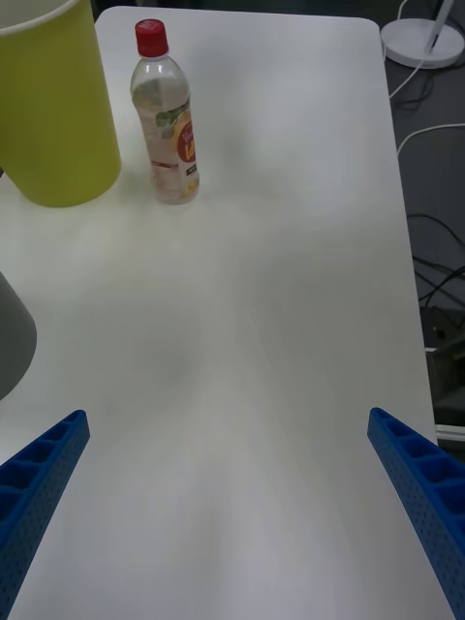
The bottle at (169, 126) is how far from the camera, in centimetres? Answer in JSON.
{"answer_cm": 43.3}
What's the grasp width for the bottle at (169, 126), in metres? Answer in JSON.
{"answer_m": 0.057}
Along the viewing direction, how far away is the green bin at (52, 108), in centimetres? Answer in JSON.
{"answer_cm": 41.6}
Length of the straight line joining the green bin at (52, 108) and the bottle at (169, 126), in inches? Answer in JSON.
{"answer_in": 5.0}
